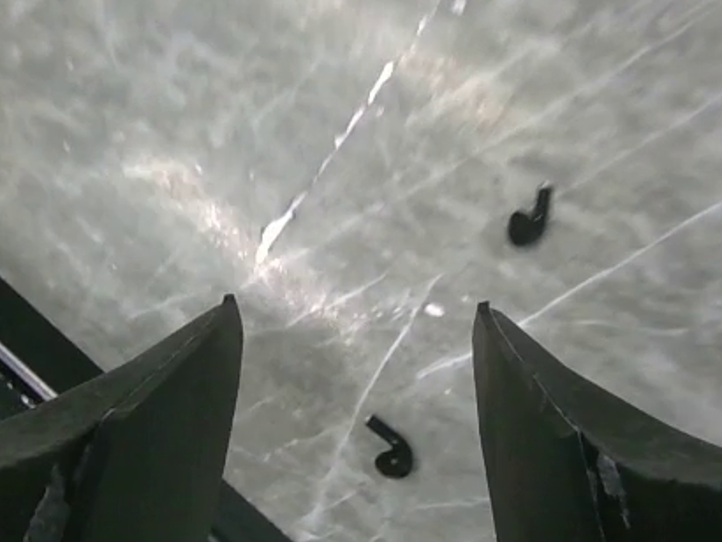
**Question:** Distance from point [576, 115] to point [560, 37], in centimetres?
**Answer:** 3.6cm

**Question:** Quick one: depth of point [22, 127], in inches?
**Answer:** 14.9in

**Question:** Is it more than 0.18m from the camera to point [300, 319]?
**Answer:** yes

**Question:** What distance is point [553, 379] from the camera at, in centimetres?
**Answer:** 10.2cm

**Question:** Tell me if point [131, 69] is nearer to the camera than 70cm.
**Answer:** yes

